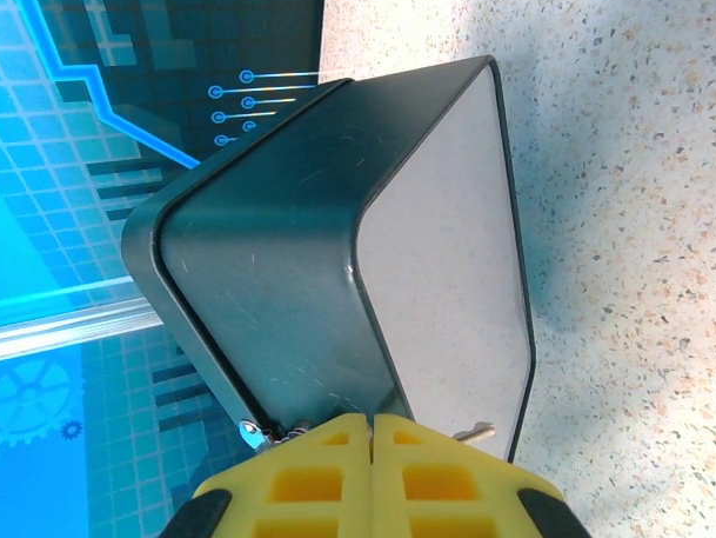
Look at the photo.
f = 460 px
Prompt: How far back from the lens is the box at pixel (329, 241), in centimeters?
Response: 9.4 centimeters

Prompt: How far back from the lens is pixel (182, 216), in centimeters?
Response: 12.1 centimeters

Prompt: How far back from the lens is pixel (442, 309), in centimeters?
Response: 13.9 centimeters

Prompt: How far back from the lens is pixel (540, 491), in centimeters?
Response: 6.3 centimeters

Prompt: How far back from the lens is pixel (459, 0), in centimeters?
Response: 28.5 centimeters

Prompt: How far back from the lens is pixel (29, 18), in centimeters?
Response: 45.1 centimeters

